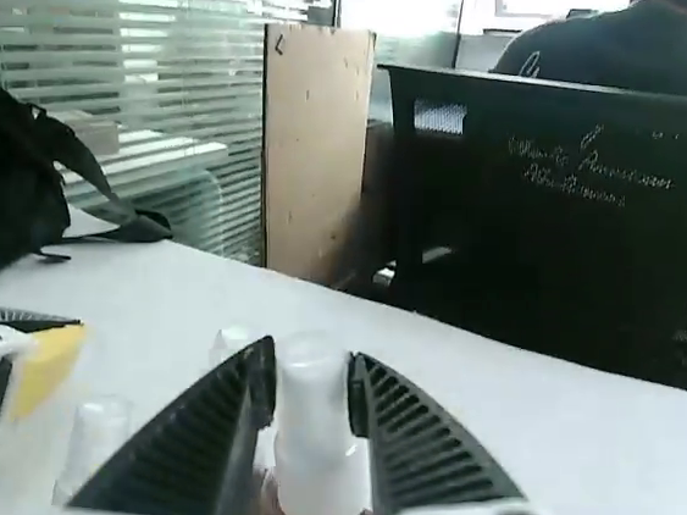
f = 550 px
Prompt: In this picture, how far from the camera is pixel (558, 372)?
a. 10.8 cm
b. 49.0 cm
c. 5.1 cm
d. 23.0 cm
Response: b. 49.0 cm

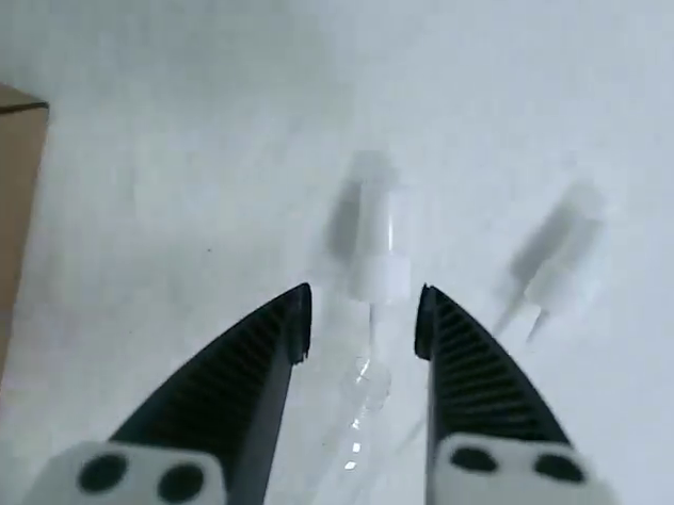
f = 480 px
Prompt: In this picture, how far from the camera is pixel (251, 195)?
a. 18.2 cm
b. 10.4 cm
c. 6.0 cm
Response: a. 18.2 cm

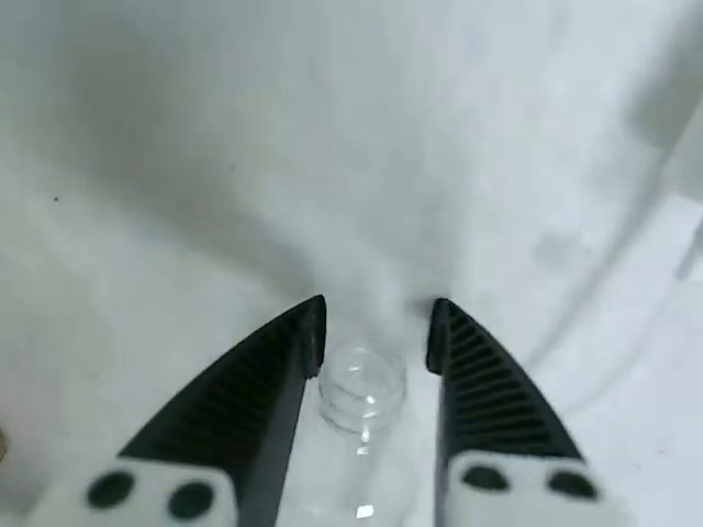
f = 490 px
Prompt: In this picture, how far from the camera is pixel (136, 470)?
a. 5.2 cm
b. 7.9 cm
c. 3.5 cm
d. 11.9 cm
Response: b. 7.9 cm

